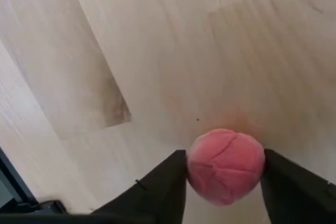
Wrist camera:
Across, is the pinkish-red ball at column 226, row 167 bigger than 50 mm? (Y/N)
N
